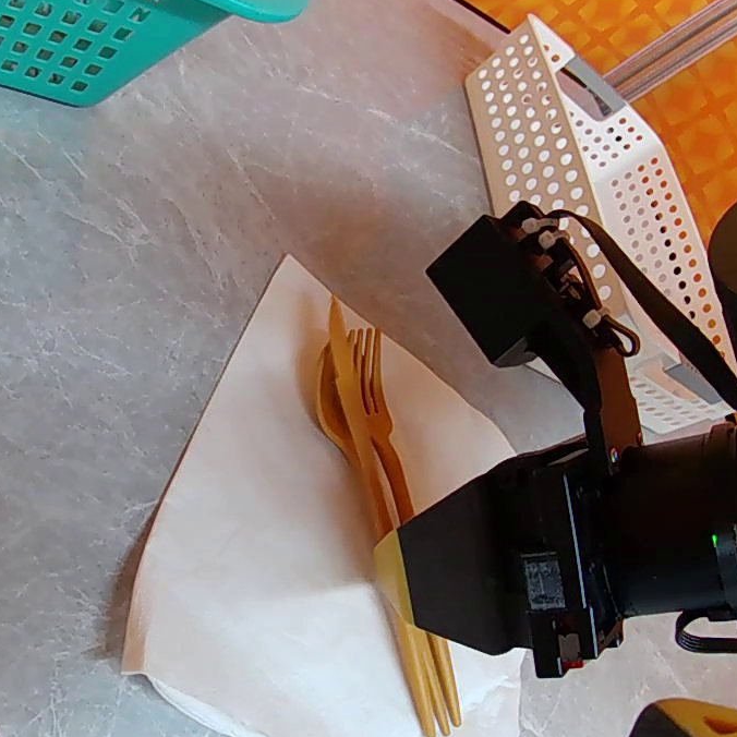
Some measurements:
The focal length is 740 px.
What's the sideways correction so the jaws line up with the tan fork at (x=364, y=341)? right 47 mm
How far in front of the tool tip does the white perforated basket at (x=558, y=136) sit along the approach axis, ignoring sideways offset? 390 mm
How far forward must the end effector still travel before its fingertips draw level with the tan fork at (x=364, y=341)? 241 mm
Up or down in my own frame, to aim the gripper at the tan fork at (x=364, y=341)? down
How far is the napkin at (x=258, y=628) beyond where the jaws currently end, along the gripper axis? 122 mm
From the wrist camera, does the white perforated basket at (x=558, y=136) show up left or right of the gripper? right
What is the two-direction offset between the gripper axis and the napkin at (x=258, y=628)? left 2 mm / down 110 mm
